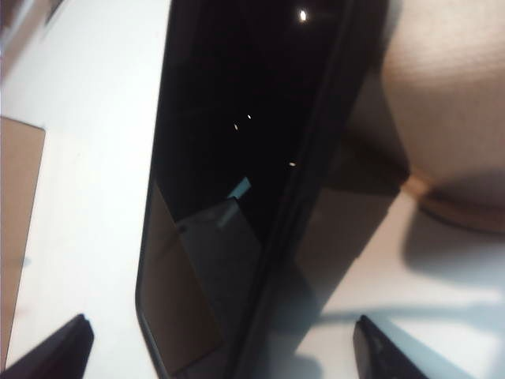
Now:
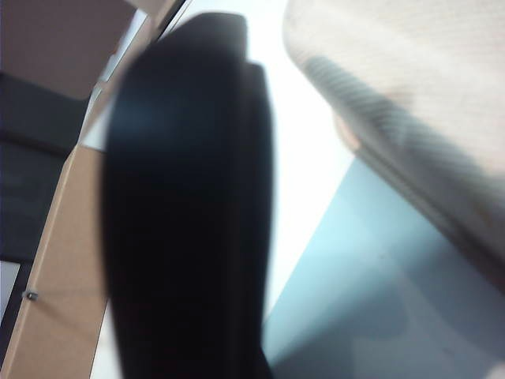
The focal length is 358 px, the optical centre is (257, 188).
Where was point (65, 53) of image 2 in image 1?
out of view
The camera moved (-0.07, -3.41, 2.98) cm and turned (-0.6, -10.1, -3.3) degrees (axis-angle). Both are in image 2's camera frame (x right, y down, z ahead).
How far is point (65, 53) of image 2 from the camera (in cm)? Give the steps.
Match in image 1: out of view, so can't triangulate
Depth ≈ 74.2 cm
